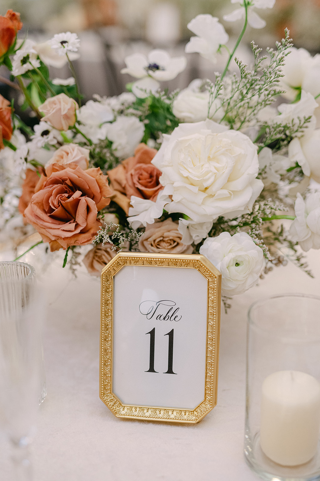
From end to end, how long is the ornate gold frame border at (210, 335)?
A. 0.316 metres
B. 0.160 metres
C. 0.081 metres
B. 0.160 metres
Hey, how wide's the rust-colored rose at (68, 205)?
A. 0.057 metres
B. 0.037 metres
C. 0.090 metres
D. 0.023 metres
C. 0.090 metres
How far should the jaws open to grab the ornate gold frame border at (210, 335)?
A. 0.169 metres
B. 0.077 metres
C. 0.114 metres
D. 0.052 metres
C. 0.114 metres
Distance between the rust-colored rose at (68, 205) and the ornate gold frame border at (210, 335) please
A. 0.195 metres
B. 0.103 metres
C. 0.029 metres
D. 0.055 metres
A. 0.195 metres
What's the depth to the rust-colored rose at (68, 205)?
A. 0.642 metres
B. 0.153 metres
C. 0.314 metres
A. 0.642 metres
